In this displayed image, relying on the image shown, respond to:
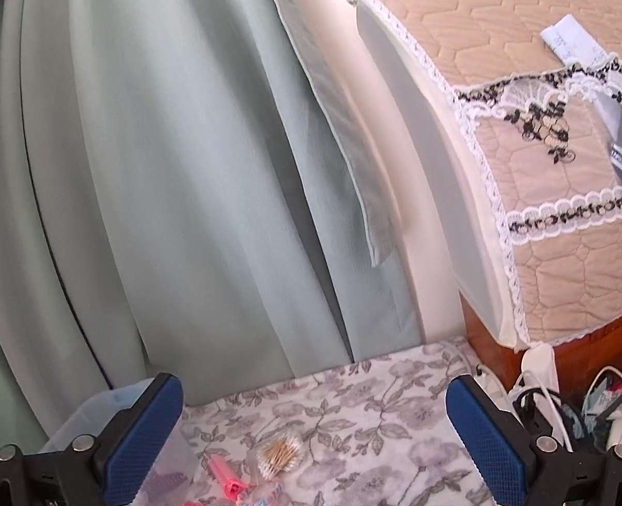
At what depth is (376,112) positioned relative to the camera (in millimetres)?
469

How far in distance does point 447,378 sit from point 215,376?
43.1 cm

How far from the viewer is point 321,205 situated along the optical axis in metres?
0.452

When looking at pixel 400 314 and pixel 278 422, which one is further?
pixel 400 314

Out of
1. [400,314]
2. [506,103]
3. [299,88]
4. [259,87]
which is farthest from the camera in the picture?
[400,314]

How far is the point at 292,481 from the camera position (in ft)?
1.102

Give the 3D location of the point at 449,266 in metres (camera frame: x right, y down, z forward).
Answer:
(0.237, 0.021, 0.510)

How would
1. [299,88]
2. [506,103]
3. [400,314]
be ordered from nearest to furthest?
[506,103] < [299,88] < [400,314]

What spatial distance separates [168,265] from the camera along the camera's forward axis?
490 millimetres

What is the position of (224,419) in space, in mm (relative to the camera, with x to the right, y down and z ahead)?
(-167, 316, 535)

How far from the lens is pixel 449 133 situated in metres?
0.293

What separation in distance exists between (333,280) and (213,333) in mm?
236

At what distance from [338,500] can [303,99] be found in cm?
51.6

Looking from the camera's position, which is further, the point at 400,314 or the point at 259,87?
the point at 400,314

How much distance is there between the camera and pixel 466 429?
0.084m

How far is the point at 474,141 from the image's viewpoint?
0.281 metres

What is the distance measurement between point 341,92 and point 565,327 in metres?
0.451

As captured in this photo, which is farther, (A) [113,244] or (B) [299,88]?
(A) [113,244]

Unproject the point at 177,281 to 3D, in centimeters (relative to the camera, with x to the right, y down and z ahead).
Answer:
(-22.3, 4.6, 50.0)

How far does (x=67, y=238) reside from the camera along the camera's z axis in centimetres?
47.3

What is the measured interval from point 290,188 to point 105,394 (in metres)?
0.483

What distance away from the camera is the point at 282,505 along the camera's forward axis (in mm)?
299

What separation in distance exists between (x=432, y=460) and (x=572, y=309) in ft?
0.794
